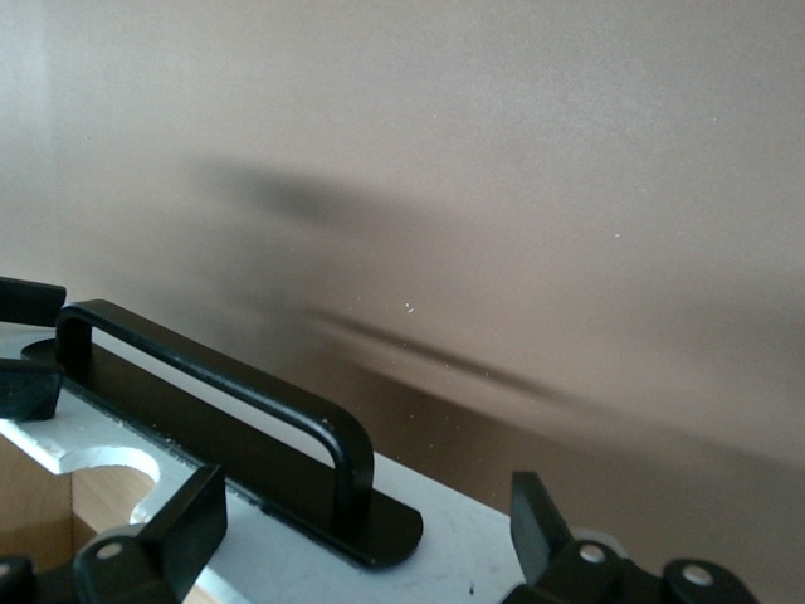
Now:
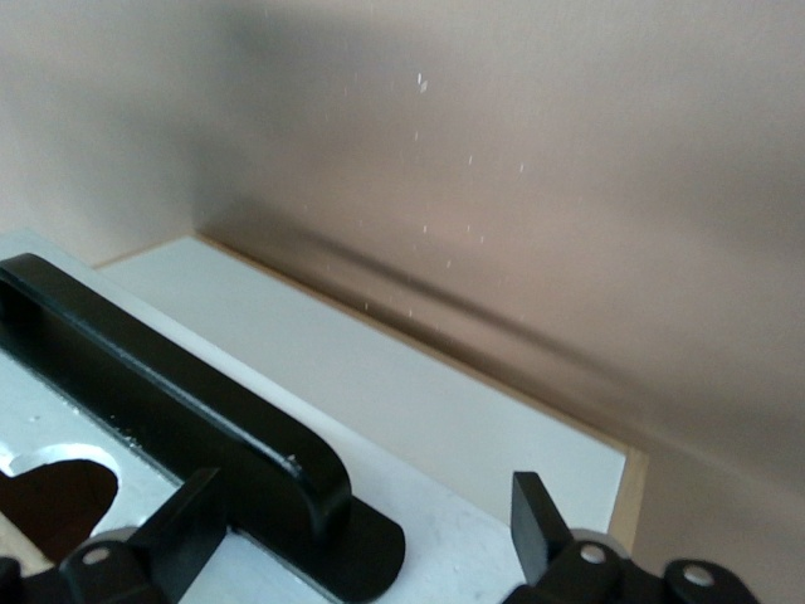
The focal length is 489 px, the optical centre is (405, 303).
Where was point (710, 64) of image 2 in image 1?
[613, 314]
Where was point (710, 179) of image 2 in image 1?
[626, 391]
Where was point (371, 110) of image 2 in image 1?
[371, 322]
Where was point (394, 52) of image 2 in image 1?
[390, 284]
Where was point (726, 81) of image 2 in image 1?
[625, 325]
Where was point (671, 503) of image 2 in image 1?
out of view
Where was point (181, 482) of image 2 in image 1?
on the gripper
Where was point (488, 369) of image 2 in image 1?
hidden
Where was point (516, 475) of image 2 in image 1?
on the gripper
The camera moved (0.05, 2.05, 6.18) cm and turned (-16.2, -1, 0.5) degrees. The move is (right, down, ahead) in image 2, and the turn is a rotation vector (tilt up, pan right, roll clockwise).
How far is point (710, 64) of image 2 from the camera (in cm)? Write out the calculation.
Same point in image 1: (613, 314)
Lens distortion: small
Corrected for the turn = (613, 314) rotated by (16.2, 1, -0.5) degrees = (630, 170)
Shift in y = 170 - 64 = 106 px
Pixels from centre = 170 - 303 = -133 px
Depth = (focal length · move down - pixels from centre · move ahead) / shift = (489 · 2.05 - (-133) · 6.18) / 106 = (1002.45 - (-821.94)) / 106 = 1824.39 / 106 = 17.2 cm
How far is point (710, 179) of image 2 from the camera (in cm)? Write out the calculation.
Same point in image 1: (626, 391)
Lens distortion: small
Corrected for the turn = (626, 391) rotated by (16.2, 1, -0.5) degrees = (634, 250)
Shift in x = 634 - 710 = -76 px
Pixels from centre = 634 - 405 = 229 px
Depth = (focal length · move right - pixels from centre · move ahead) / shift = (489 · 0.05 - 229 · 6.18) / (-76) = (24.45 - 1415.22) / (-76) = -1390.77 / (-76) = 18.3 cm
